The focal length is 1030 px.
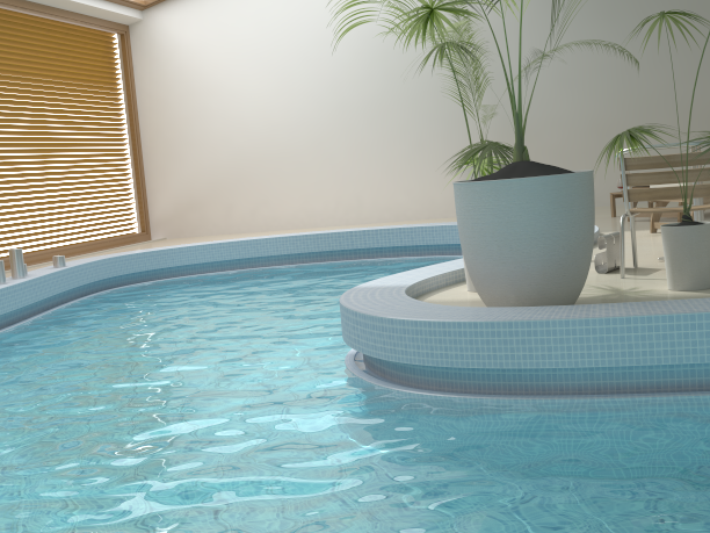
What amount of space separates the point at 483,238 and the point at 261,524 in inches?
85.4

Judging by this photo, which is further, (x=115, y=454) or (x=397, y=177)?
(x=397, y=177)

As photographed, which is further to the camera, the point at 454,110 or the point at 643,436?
the point at 454,110

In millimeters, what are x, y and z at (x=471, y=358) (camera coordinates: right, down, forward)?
(490, 387, 4374)

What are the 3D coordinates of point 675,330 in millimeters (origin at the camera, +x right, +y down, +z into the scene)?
(1257, 251, 4117)

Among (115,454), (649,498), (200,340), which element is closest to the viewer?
(649,498)

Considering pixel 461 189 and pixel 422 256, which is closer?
pixel 461 189

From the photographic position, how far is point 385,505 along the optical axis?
10.2 feet

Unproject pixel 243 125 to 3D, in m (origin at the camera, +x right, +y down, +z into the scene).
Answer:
(-1.53, -1.91, 13.98)

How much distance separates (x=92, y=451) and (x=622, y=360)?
84.3 inches

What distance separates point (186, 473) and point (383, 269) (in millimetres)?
6575

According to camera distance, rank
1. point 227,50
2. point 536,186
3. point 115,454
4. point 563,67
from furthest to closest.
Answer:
point 227,50, point 563,67, point 536,186, point 115,454

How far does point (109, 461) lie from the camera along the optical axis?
3844 millimetres

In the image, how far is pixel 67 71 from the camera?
12.9 meters

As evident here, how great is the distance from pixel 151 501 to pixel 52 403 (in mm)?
1874

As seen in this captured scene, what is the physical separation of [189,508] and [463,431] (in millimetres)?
1149

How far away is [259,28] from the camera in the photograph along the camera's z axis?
13.8 m

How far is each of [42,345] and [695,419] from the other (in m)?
4.65

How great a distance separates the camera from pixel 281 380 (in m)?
5.12

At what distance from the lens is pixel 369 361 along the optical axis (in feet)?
17.0

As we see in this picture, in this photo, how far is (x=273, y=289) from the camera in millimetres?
9195

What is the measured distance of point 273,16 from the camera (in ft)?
45.0

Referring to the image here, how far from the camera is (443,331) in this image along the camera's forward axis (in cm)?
443
